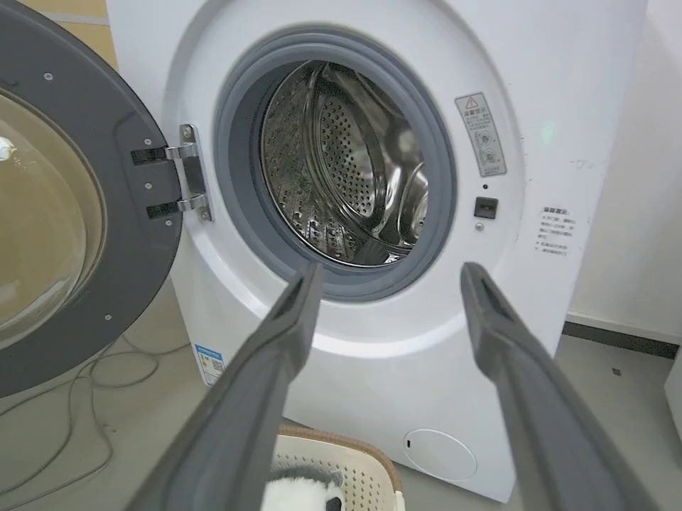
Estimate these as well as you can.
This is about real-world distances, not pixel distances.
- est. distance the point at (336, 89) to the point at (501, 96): 52.1 cm
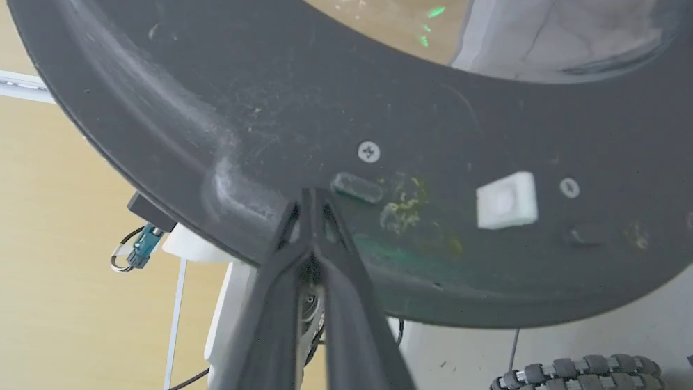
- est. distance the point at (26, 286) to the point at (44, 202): 22.5 cm
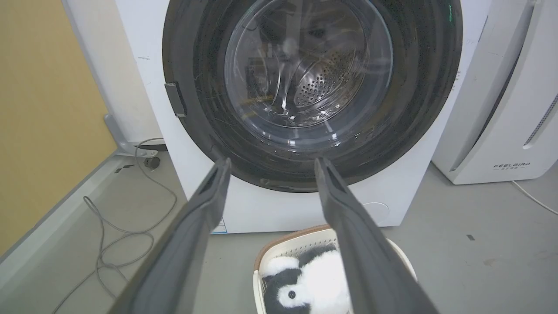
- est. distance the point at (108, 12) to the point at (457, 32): 104.3 cm
